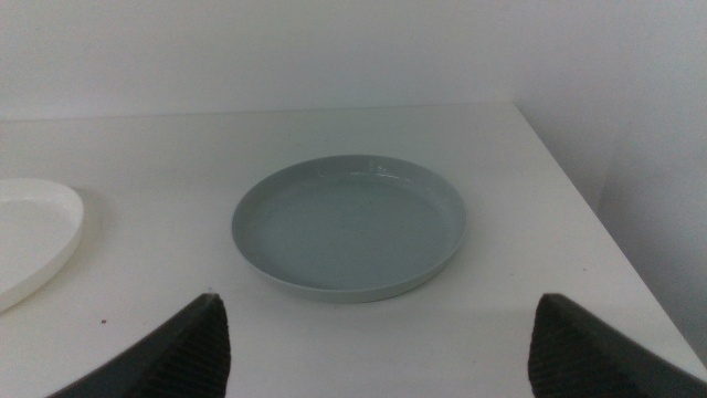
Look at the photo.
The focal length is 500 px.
The lateral offset of the pale grey matte bowl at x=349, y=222 from the gripper fingertips is one centimetre to the left.
Moving straight along its axis, the tool tip reaches the level of the pale grey matte bowl after twenty-eight centimetres.
